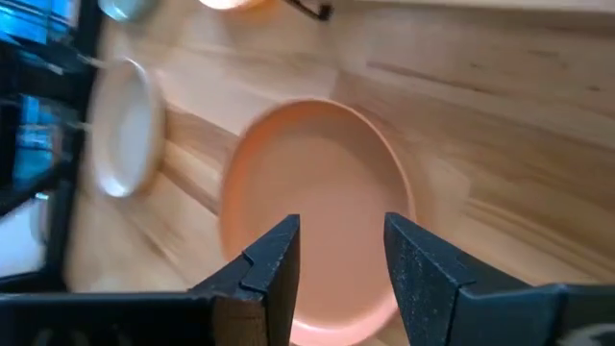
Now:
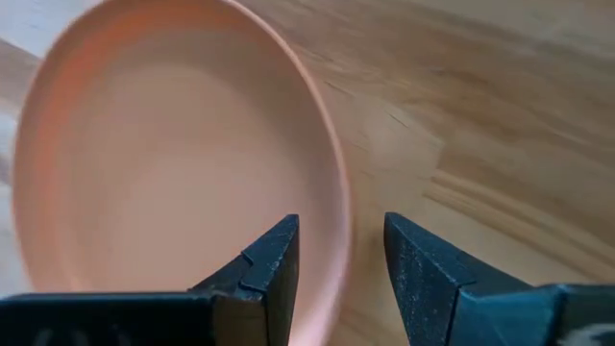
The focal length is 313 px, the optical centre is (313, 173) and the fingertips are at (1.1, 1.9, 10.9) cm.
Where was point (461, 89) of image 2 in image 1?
[479, 150]
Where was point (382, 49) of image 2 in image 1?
[433, 127]
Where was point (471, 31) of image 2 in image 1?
[485, 118]
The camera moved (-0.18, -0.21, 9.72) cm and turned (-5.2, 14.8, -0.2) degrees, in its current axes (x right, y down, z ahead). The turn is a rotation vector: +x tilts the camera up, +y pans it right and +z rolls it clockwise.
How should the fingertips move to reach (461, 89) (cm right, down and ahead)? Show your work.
In image 1: (479, 150)
Lens distortion: small
With the camera's turn undone = (479, 150) rotated by (5.2, -14.8, 0.2) degrees = (387, 125)
Disparity in x = 387 - 461 = -74 px
Pixels from centre = 387 - 313 = 74 px
Depth = (focal length * move right - pixels from centre * move ahead) / disparity = (313 * (-0.18) - 74 * 9.72) / (-74) = (-56.34 - 719.28) / (-74) = -775.62 / (-74) = 10.5 cm
Right of the camera = (x - centre x) * depth / focal length = (461 - 313) * 10.5 / 313 = 5.0 cm
Down from the camera = (y - centre y) * depth / focal length = (89 - 173) * 10.5 / 313 = -2.8 cm
From the fingertips = (right, down, depth) - fingertips = (5.0, -2.8, 10.5) - (1.1, 1.9, 10.9) = (3.9, -4.7, -0.4) cm
Is that point where the fingertips would close? no
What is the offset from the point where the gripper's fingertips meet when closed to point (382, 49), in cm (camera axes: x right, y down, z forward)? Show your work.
In image 1: (433, 127)
Lens distortion: small
With the camera's turn undone = (433, 127) rotated by (5.2, -14.8, 0.2) degrees = (348, 101)
Disparity in y = 101 - 49 = 52 px
Pixels from centre = 101 - 173 = -72 px
Depth = (focal length * move down - pixels from centre * move ahead) / disparity = (313 * (-0.21) - (-72) * 9.72) / 52 = (-65.73 - (-699.84)) / 52 = 634.11 / 52 = 12.2 cm
Right of the camera = (x - centre x) * depth / focal length = (382 - 313) * 12.2 / 313 = 2.7 cm
Down from the camera = (y - centre y) * depth / focal length = (49 - 173) * 12.2 / 313 = -4.8 cm
From the fingertips = (right, down, depth) - fingertips = (2.7, -4.8, 12.2) - (1.1, 1.9, 10.9) = (1.6, -6.7, 1.3) cm
Is that point where the fingertips would close? no
